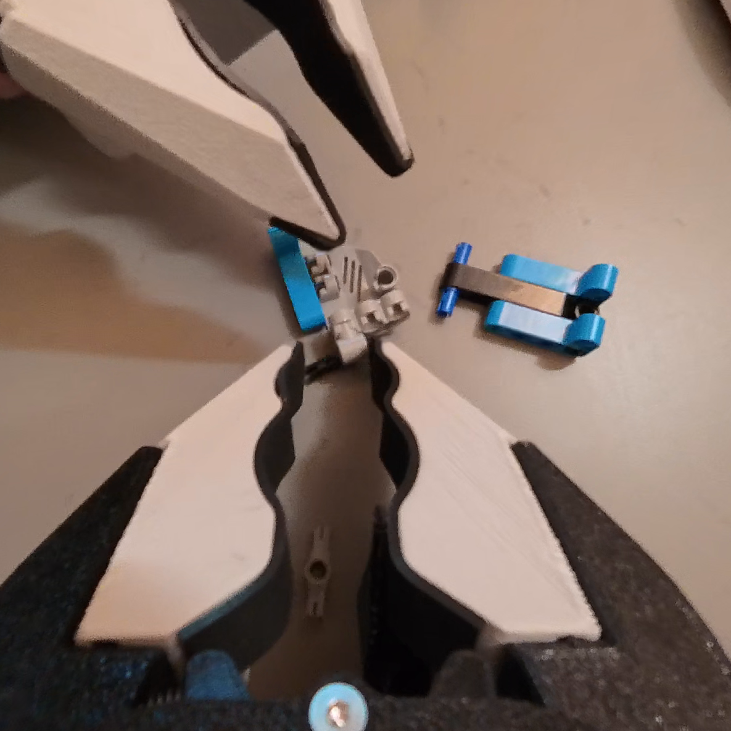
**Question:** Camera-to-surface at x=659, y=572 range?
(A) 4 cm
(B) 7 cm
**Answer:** (B) 7 cm

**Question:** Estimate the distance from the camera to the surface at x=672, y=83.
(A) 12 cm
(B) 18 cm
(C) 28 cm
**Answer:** (B) 18 cm

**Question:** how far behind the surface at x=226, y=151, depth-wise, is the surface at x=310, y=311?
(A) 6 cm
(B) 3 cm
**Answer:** (A) 6 cm

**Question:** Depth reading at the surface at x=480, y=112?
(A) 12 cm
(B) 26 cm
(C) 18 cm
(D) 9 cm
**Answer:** (C) 18 cm

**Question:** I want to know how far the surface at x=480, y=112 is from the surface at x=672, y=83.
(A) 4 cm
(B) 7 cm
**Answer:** (B) 7 cm

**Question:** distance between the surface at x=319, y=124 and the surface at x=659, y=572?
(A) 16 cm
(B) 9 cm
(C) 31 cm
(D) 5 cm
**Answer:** (A) 16 cm

